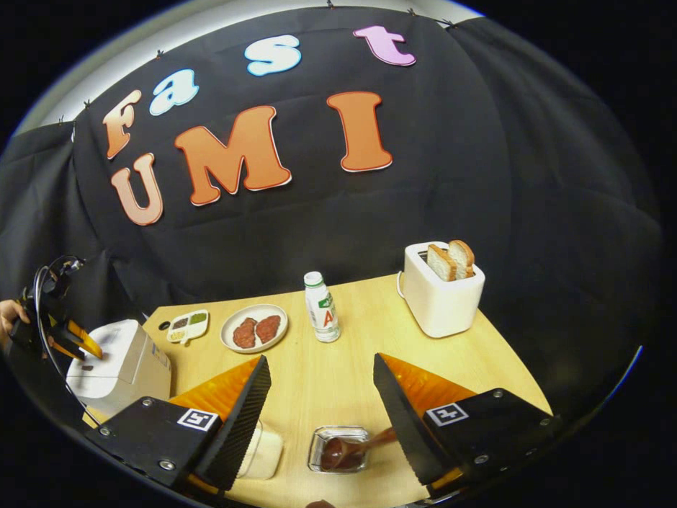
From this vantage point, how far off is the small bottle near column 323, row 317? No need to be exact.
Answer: 19 inches.
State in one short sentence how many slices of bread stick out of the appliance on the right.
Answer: Two slices of bread stick out of it.
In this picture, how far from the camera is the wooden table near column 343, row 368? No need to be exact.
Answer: 17 inches.
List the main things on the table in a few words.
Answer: Toaster, bread, bottle, meat, sauces
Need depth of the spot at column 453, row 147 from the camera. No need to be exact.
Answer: 25 inches.
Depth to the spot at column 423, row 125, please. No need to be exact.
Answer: 24 inches.
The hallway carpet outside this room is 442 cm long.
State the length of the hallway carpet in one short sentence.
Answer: The hallway carpet is 442 cm long.
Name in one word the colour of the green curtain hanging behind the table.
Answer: Black
